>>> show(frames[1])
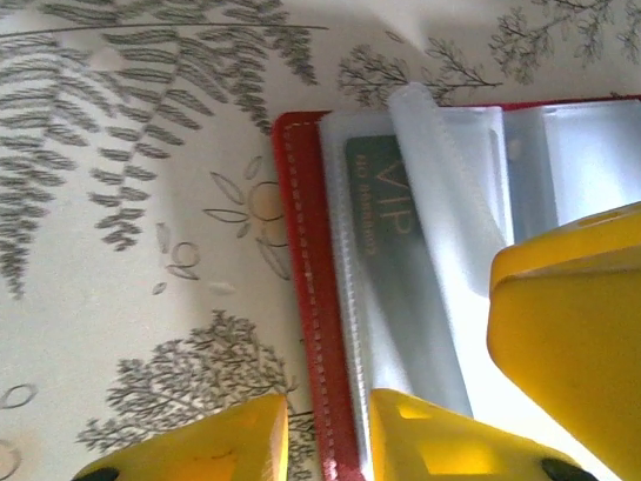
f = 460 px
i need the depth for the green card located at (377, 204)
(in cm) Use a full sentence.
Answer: The distance from the camera to the green card located at (377, 204) comes out to 11.7 centimeters.
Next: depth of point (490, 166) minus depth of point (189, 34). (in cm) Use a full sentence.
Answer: With point (189, 34) set to zero depth, point (490, 166) sits at 2.5 centimeters.
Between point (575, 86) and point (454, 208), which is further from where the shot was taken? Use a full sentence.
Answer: Looking at point (454, 208) and point (575, 86), the one further back is point (575, 86).
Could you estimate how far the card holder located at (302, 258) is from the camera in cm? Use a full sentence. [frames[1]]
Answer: The card holder located at (302, 258) is at a depth of 11.4 centimeters.
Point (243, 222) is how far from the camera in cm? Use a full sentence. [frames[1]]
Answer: The distance between the lens and point (243, 222) is 11.5 centimeters.
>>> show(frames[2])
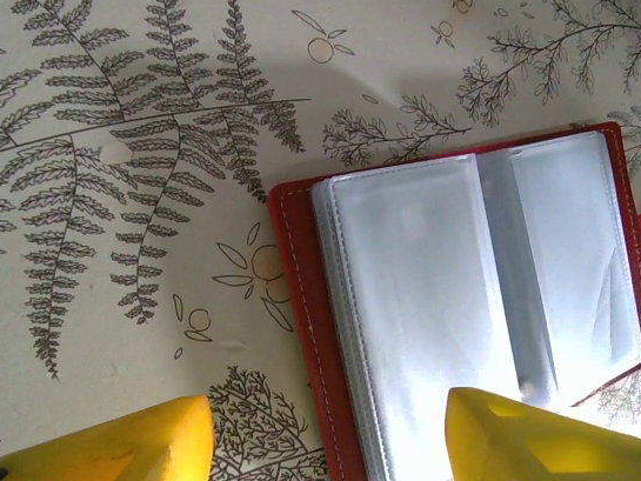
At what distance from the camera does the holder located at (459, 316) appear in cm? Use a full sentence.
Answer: In camera coordinates, the holder located at (459, 316) has a depth of 14.1 centimeters.
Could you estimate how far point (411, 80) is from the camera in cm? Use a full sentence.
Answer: Measured from the camera, point (411, 80) is 15.5 centimeters away.
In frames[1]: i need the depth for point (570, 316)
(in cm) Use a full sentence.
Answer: Relative to the camera, point (570, 316) sits at a depth of 6.3 centimeters.
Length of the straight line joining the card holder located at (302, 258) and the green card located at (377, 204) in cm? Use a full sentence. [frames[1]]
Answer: A straight line from the card holder located at (302, 258) to the green card located at (377, 204) would be 2.3 centimeters long.
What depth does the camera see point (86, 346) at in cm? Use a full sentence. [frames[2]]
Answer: From the lens, point (86, 346) is about 10.9 centimeters away.
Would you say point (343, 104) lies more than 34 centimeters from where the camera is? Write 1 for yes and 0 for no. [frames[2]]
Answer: 0
